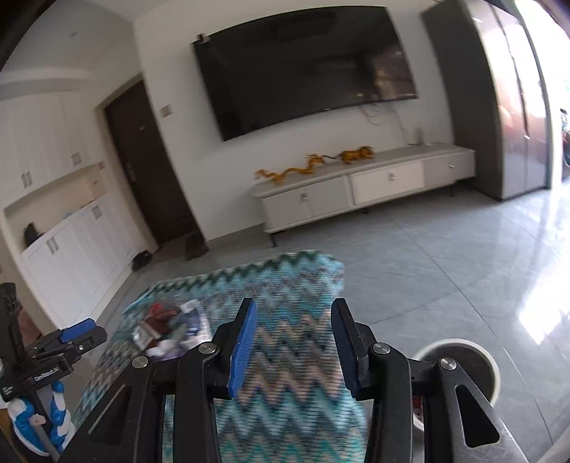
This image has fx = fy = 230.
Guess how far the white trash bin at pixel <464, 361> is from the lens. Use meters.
0.36 m
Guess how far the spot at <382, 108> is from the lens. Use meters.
1.50 m
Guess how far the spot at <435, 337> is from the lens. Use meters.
0.65 m
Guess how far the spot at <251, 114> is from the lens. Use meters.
1.48 m
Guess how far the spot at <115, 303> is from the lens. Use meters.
1.69 m
